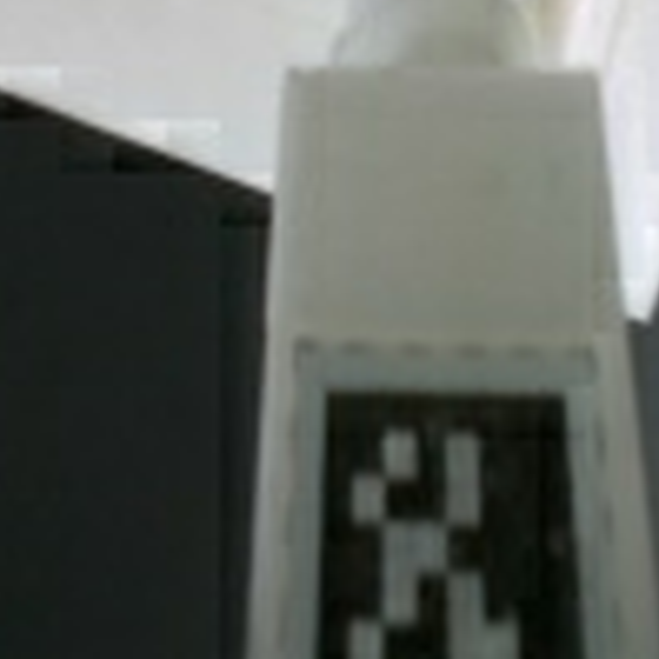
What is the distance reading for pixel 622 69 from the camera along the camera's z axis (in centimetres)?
17.1

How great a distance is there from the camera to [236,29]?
0.566 feet

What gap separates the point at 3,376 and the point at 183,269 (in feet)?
0.15

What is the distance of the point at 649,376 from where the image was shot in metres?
0.23

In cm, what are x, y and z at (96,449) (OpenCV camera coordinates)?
(-5.4, 1.6, 24.8)

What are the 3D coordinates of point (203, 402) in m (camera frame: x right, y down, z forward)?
(-0.029, 0.009, 0.241)

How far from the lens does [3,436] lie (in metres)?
0.25

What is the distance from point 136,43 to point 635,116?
0.274 ft

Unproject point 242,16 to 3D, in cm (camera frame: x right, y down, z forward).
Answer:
(-1.4, -2.9, 17.1)

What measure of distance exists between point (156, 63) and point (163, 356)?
6.8 cm

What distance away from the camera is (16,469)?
252 mm

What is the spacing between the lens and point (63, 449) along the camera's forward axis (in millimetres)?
248

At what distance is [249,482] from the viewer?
0.25 meters

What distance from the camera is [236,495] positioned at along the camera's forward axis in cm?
25.2

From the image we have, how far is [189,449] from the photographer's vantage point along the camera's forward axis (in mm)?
247
